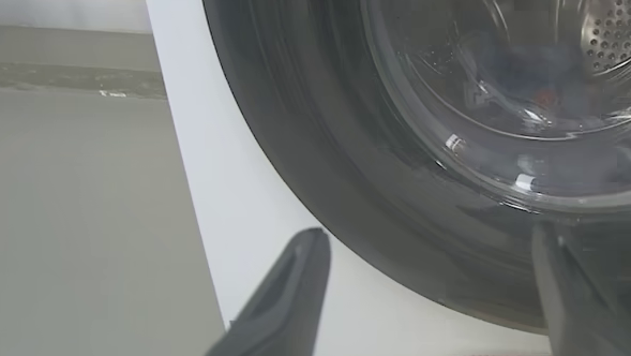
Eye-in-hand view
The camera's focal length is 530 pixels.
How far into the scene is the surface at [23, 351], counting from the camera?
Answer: Depth: 67.5 centimeters.
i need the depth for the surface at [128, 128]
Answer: Around 106.2 centimeters.
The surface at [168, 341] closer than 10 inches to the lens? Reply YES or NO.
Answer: NO
